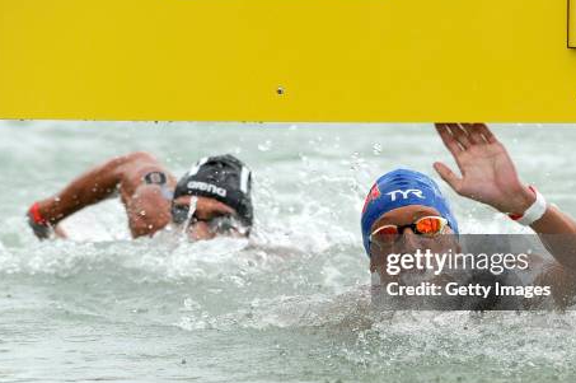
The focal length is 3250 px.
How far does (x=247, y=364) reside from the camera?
1242cm

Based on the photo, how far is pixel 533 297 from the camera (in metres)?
13.3

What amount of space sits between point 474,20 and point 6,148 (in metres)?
17.7

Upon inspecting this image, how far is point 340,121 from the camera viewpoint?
32.0ft

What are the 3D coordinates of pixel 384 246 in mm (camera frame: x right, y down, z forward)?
(388, 219, 13038)

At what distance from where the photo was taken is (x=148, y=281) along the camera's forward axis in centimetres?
1722

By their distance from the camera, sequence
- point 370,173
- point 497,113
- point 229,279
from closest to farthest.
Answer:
point 497,113 → point 229,279 → point 370,173

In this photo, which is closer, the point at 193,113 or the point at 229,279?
the point at 193,113

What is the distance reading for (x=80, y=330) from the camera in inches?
569

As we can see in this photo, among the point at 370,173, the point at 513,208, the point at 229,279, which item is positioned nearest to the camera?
the point at 513,208

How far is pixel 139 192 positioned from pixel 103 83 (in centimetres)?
931

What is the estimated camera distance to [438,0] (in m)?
9.66

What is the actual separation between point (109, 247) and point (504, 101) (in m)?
9.55

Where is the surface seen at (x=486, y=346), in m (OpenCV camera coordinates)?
(0.77, 0.60, 12.56)

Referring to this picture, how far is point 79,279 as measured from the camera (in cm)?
1752

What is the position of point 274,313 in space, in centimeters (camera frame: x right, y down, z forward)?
(-6, 55, 1463)

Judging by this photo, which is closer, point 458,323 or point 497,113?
point 497,113

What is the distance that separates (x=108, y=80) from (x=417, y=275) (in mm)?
3321

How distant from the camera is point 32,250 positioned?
19.4 meters

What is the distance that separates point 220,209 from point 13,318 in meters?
3.65

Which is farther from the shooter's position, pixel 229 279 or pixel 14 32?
pixel 229 279

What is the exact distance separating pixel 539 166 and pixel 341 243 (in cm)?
674

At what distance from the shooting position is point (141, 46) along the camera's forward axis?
987cm
